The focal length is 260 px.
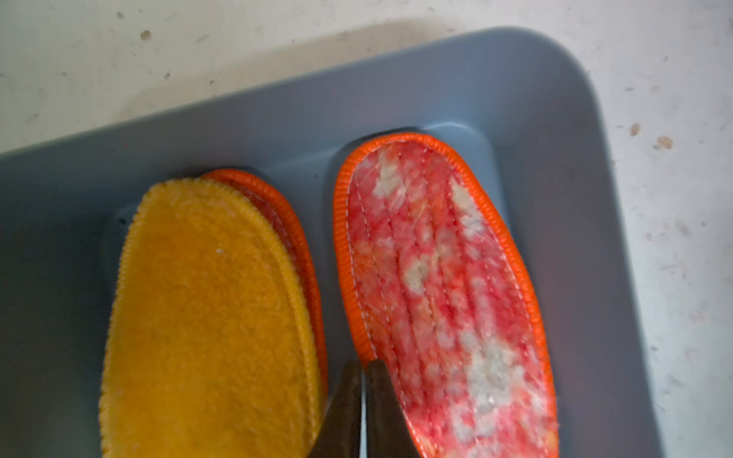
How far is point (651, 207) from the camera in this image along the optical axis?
4.39 inches

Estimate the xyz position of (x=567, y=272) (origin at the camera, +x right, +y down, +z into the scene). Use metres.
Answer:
(0.074, 0.015, 0.094)

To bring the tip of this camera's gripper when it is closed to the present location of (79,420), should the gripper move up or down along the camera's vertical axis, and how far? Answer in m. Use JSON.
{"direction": "down", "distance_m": 0.021}

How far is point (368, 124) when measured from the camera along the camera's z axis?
3.87 inches

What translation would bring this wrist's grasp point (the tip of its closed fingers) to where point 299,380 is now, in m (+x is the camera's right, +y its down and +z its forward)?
(-0.022, -0.004, -0.012)

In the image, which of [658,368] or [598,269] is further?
[658,368]

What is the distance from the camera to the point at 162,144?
0.08m

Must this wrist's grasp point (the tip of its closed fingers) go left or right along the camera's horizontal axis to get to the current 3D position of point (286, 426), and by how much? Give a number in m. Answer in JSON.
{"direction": "left", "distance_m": 0.025}

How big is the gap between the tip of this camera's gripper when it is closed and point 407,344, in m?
0.02

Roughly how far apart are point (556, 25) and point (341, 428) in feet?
0.52

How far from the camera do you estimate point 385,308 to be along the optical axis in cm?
9.7

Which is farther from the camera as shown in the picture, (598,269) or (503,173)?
(503,173)

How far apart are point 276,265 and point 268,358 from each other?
29mm

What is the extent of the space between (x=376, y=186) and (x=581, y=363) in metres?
0.10

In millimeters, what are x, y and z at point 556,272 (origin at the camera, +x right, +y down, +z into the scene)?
(73, 16, 97)

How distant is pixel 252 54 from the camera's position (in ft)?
0.34

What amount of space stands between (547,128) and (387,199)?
0.06 m

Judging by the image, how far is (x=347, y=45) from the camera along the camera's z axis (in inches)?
4.15

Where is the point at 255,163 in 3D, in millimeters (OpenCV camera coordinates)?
(-43, -24, 101)

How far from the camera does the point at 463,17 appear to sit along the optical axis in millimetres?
106

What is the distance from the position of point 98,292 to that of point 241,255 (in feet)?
0.25

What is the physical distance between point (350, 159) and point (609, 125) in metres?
0.11

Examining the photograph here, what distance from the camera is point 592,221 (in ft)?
0.28

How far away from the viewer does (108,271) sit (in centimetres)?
10.7
